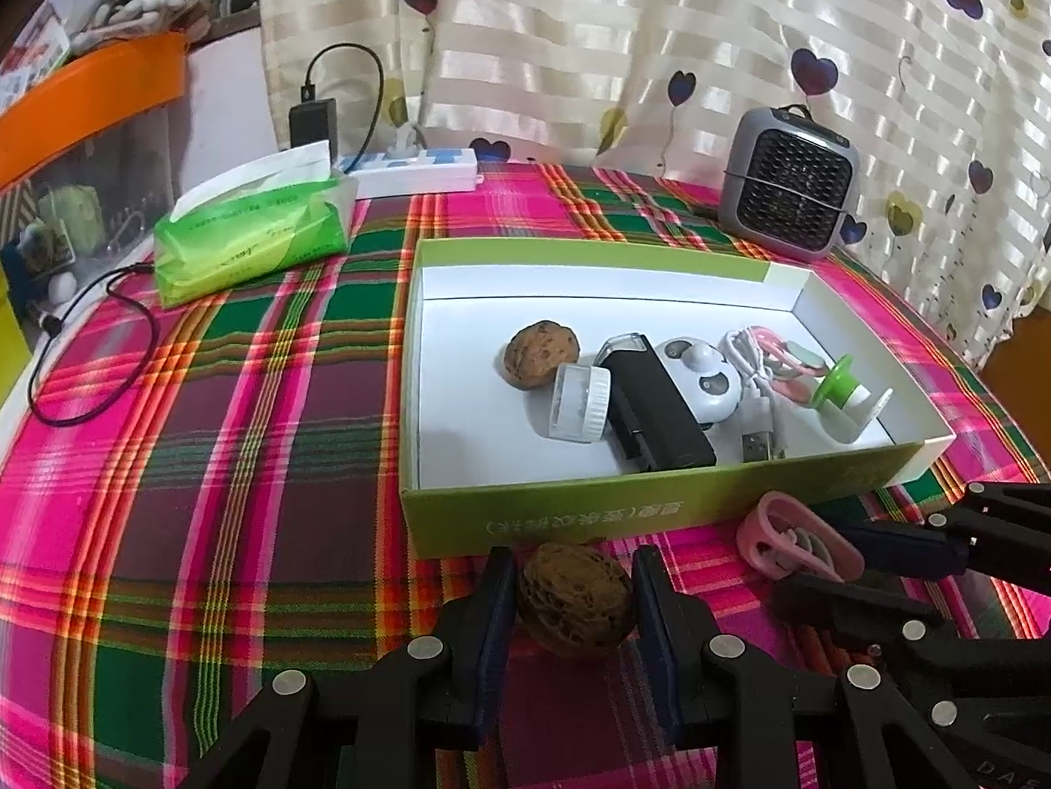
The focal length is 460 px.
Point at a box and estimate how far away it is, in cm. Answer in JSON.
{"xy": [467, 506], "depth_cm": 11.5}
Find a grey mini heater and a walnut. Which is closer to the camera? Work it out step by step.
Grey mini heater: at (790, 186), depth: about 32.1 cm
Walnut: at (545, 344), depth: about 17.1 cm
Comparison: 17.1 < 32.1
Closer: walnut
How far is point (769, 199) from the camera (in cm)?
33.3
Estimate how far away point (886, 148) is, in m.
0.413
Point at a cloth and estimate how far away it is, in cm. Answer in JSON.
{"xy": [186, 546], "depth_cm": 11.4}
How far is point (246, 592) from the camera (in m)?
0.111
